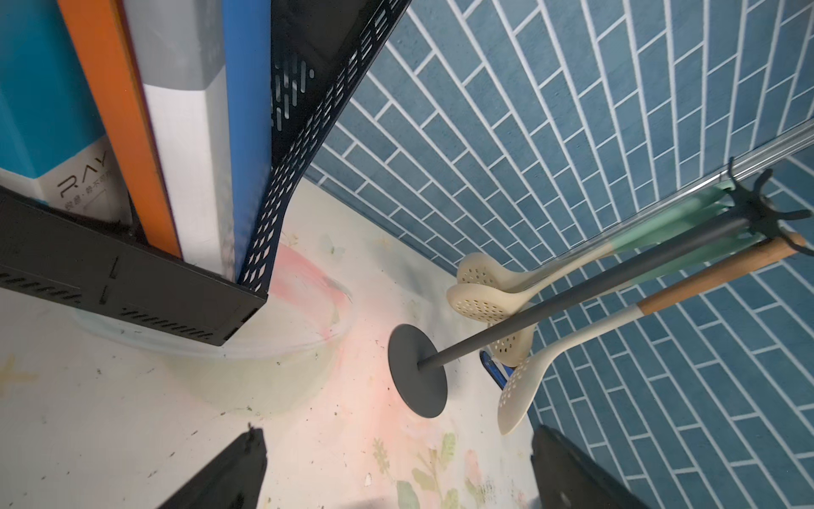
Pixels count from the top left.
**Question:** Would you say the rack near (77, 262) is left or right of the gripper? Reply in plain English.
**Answer:** Left, no doubt.

**Question:** In the image seen by the wrist camera, must the arm shift upward or downward to aim at the rack? Reply in plain English.
**Answer:** I'd say up.

**Question:** Estimate the camera's range to the rack. (Unit: centimetres) Reply in plain English.
**Answer:** Around 16.9 centimeters.

